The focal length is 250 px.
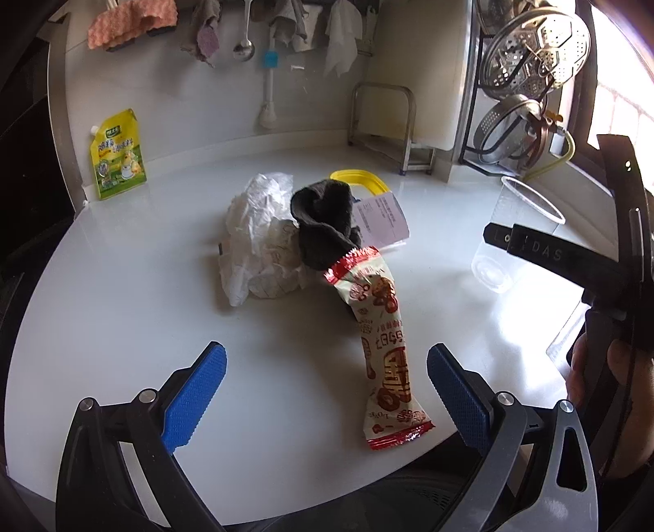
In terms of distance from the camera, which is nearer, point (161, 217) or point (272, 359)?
point (272, 359)

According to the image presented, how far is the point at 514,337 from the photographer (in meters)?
0.177

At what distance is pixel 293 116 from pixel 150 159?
33.6 centimetres

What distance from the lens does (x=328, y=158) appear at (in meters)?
0.474

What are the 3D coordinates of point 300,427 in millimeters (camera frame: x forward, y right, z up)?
(130, -16, -92)

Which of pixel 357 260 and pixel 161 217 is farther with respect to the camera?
pixel 161 217

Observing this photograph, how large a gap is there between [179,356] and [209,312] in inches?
1.78

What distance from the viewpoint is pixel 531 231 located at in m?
0.110

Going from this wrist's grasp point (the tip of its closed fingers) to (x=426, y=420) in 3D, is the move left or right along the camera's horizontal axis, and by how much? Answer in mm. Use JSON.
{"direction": "right", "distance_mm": 58}

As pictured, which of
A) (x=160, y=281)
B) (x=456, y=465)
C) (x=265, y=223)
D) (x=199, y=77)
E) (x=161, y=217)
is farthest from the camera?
(x=199, y=77)

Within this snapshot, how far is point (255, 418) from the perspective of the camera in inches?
5.16

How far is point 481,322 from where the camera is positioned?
190 mm

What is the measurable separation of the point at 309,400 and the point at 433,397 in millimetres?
84

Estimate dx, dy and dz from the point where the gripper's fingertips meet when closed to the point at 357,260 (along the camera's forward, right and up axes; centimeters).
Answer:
(0.6, 1.7, 4.2)

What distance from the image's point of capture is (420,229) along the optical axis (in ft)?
0.956

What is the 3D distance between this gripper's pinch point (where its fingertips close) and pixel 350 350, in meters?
0.048

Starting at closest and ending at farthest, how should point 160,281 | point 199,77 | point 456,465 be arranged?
1. point 456,465
2. point 160,281
3. point 199,77

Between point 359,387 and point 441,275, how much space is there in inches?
5.66

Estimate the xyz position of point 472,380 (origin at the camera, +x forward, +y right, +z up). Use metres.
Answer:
(0.074, 0.053, -0.039)

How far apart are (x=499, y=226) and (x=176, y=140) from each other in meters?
0.575

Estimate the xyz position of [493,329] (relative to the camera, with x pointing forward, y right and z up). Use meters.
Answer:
(0.184, 0.149, -0.050)

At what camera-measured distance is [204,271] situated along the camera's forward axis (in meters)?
0.222

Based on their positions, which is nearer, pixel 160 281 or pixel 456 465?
pixel 456 465

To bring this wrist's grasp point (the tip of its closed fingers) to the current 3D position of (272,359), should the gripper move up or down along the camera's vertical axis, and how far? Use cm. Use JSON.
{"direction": "down", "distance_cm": 2.4}

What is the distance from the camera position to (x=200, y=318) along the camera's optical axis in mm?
182

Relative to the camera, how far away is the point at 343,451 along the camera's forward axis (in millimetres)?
119

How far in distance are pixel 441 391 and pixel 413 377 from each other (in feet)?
0.228
